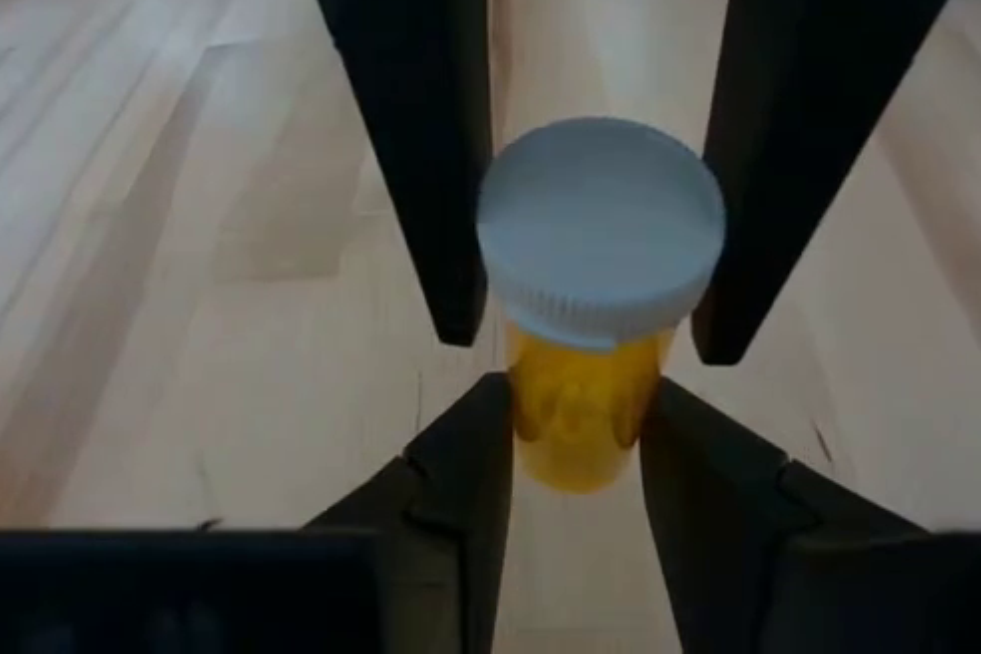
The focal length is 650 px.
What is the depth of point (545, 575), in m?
0.144
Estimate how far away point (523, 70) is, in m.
0.266
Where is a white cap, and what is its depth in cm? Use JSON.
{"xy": [601, 198], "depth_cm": 6.7}
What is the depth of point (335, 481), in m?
0.164
